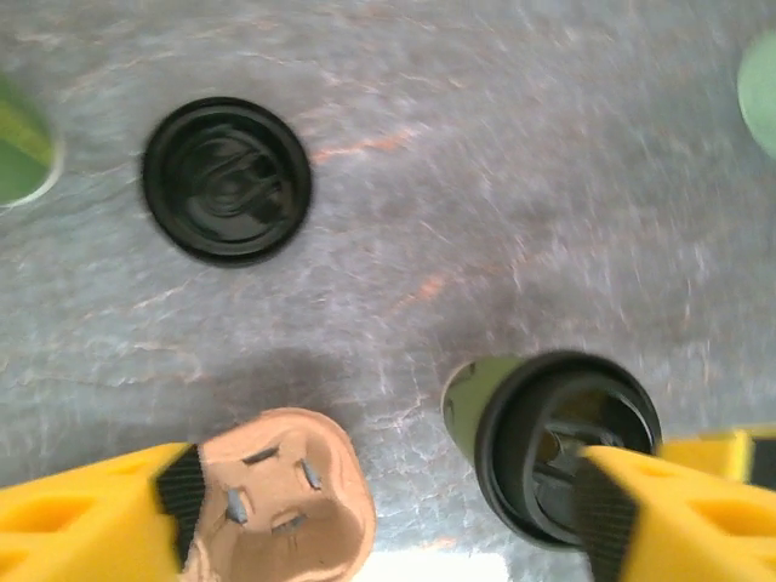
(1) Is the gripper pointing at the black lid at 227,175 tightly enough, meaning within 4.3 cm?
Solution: No
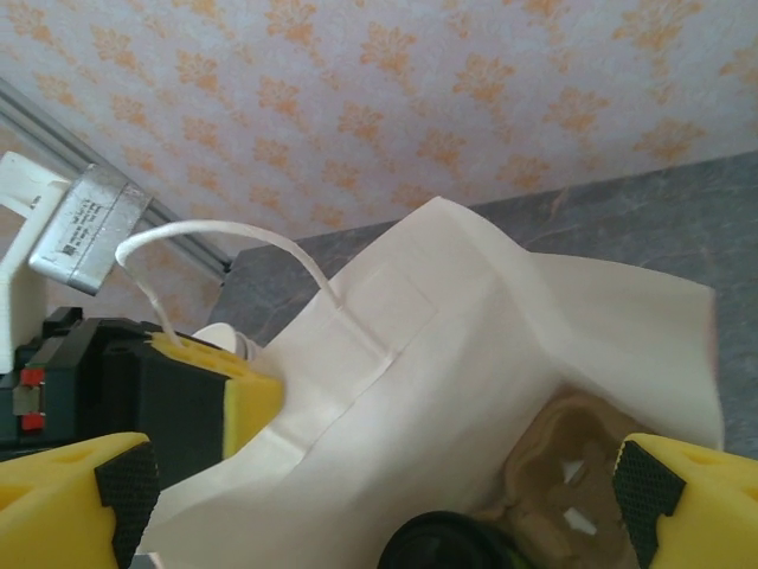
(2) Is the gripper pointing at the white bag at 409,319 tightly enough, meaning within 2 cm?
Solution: No
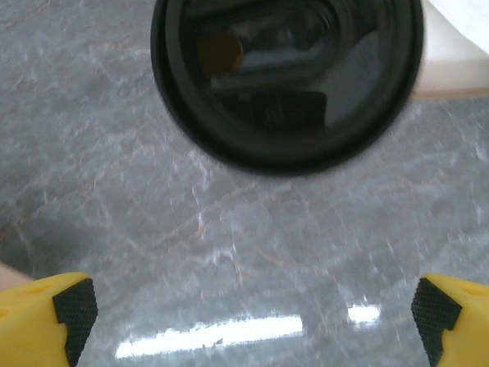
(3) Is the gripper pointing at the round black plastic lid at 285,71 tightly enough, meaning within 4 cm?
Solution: No
